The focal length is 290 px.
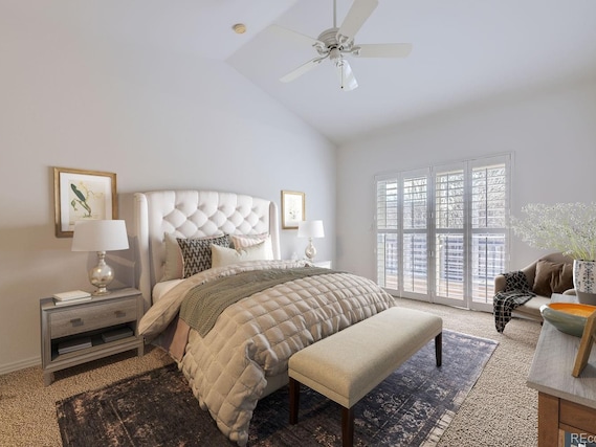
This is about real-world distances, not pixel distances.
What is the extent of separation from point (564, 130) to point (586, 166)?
473mm

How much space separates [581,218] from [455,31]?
2325 mm

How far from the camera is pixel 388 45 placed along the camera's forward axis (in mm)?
2172

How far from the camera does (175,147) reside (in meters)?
3.50

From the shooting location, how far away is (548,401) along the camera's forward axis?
2.85ft

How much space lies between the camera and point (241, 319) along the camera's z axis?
182cm

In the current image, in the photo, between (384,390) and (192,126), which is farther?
(192,126)

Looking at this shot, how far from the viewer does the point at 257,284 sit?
234 cm

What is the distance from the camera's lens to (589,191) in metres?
3.11

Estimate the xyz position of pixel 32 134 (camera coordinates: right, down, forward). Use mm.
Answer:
(-2340, -787, 2629)

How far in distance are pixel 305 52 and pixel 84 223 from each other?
2923mm

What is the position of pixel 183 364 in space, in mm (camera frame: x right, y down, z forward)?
(-814, 1012, 2108)

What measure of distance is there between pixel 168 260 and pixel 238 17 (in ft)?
8.55

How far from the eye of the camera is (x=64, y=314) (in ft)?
7.65

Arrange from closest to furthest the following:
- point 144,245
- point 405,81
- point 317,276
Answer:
1. point 317,276
2. point 144,245
3. point 405,81

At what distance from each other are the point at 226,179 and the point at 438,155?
3034mm

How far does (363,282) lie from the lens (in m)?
2.68

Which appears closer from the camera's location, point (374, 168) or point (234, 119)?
point (234, 119)

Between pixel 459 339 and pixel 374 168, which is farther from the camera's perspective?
pixel 374 168

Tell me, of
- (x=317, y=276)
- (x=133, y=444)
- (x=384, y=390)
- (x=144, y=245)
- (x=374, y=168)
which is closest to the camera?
(x=133, y=444)

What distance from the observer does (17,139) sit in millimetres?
2558

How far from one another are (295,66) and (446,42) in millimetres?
1738

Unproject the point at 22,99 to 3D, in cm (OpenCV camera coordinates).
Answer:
(-239, -107, 258)
